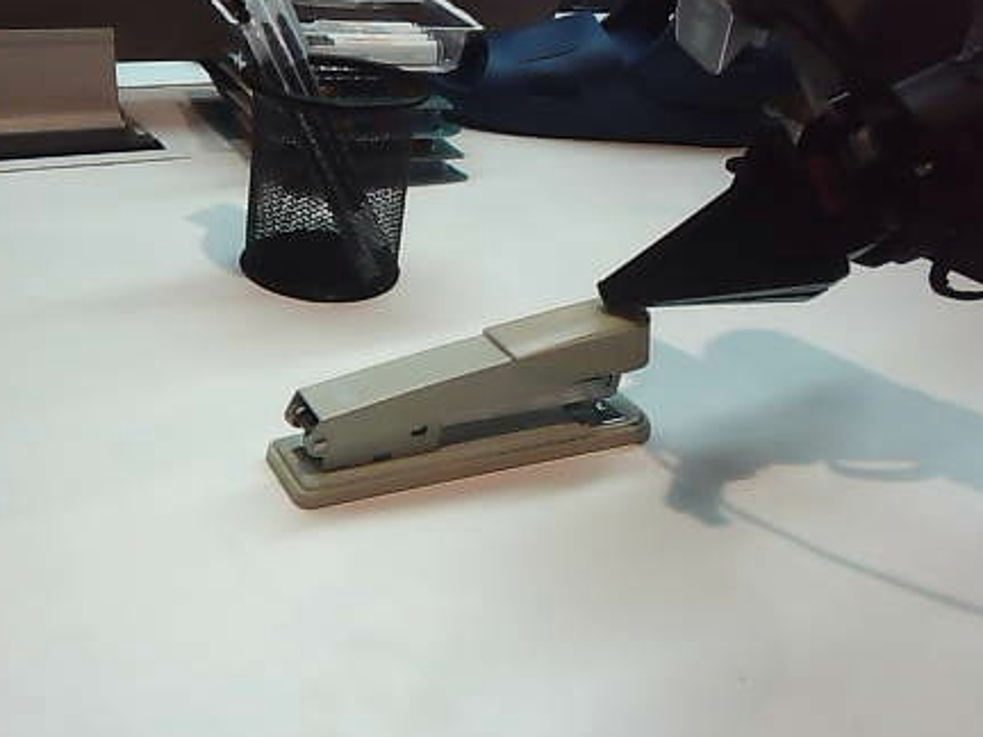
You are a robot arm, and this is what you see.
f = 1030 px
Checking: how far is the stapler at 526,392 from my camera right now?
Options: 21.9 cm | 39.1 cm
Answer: 39.1 cm
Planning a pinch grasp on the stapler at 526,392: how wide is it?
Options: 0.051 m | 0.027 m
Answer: 0.051 m
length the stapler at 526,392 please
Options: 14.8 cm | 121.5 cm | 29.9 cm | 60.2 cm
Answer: 14.8 cm
